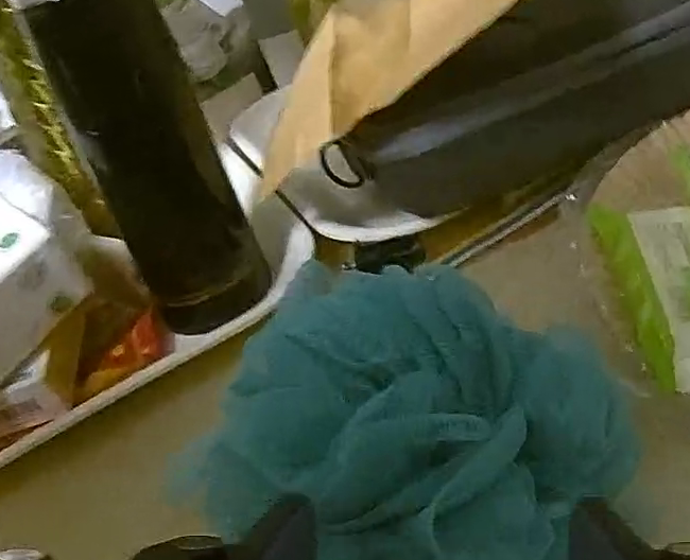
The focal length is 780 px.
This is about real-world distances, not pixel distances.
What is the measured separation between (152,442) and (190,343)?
6.6cm

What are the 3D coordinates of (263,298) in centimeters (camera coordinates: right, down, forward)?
(-4.3, 1.0, 41.7)

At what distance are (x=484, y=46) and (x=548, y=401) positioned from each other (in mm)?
236

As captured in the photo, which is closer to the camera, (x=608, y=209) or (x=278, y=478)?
(x=278, y=478)

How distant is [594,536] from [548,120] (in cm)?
28.3

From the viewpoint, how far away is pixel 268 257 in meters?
0.424

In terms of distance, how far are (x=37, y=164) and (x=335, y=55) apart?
0.229m

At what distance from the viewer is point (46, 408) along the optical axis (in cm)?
37.9

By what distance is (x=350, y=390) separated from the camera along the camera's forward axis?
19.5 cm

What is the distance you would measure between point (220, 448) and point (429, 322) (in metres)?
0.064

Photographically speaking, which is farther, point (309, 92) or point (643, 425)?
point (309, 92)

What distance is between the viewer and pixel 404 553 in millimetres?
171

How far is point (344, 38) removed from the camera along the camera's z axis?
1.283ft

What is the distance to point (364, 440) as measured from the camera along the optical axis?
7.16 inches

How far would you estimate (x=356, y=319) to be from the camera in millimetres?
210

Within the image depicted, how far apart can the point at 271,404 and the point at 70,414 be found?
207 millimetres

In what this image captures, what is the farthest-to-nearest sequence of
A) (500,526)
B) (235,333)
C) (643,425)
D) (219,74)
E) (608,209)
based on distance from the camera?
(219,74), (235,333), (608,209), (643,425), (500,526)

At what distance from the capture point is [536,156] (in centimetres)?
37.0

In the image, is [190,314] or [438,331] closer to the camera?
[438,331]

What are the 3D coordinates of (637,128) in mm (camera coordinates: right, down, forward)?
(145, -77, 376)

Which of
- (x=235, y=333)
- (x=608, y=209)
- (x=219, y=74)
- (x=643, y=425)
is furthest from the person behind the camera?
(x=219, y=74)

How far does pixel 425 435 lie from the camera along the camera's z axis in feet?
0.595

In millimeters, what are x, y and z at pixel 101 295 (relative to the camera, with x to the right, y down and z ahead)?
(-133, 7, 420)
